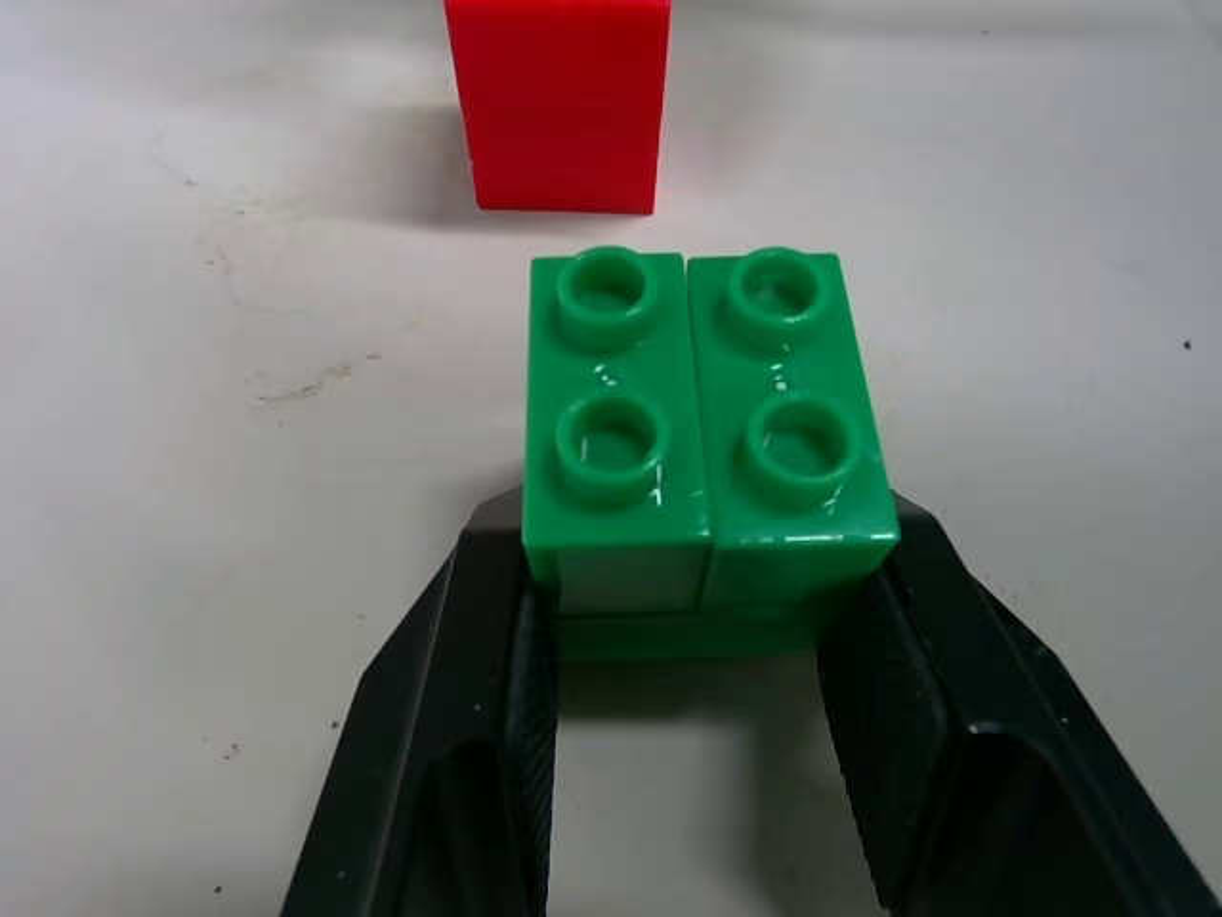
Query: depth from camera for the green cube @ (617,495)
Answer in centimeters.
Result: ~6.7 centimeters.
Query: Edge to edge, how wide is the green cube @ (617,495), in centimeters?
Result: ~1.7 centimeters.
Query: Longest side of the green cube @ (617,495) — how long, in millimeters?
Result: ~38 millimeters.
